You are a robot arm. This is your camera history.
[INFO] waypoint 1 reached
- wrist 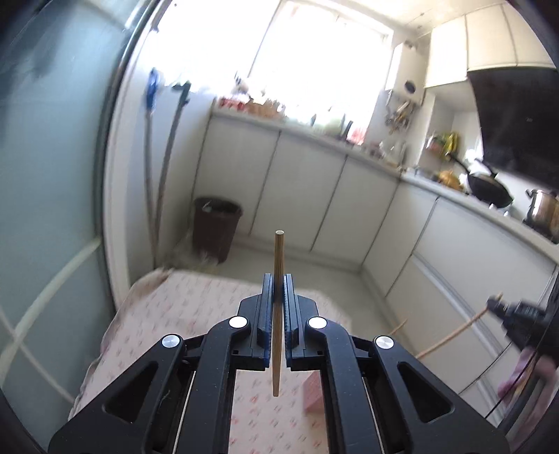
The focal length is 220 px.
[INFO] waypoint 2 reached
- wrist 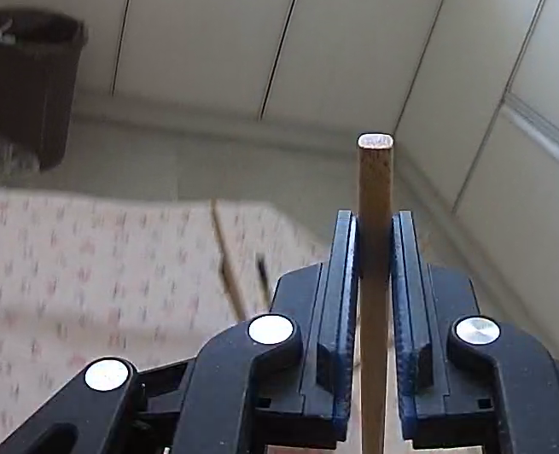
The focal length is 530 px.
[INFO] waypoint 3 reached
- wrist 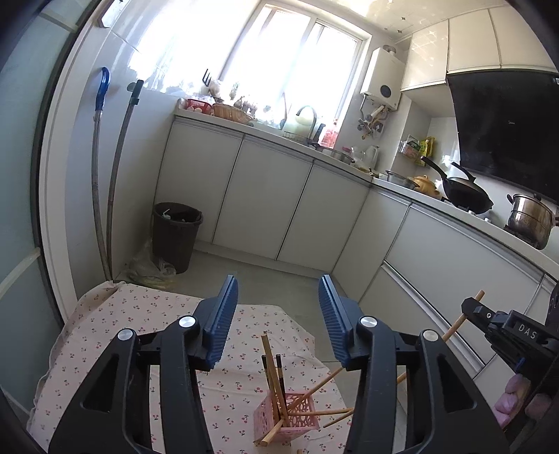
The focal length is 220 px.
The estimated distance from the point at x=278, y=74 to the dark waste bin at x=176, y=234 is 153.1 centimeters.
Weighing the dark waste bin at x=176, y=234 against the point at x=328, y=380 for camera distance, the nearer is the point at x=328, y=380.
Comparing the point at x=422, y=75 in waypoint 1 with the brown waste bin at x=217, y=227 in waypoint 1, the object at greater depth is the point at x=422, y=75 in waypoint 1.
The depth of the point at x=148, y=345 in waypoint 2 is 50.3 centimeters.
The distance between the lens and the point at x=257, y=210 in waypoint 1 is 127.2 centimeters.
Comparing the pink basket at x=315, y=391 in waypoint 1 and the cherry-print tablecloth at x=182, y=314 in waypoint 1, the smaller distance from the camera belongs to the pink basket.
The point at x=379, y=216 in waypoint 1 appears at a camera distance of 131.2 centimeters.
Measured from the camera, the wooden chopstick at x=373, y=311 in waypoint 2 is 12.1 centimeters away.
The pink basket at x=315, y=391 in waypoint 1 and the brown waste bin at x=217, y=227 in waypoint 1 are 83.4 centimeters apart.
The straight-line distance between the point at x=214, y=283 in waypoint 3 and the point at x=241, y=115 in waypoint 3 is 94.2 centimeters.
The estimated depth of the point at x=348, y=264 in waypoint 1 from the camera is 145.5 centimeters.
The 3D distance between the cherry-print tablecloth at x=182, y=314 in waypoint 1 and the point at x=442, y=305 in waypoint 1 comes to 96.4 centimeters.
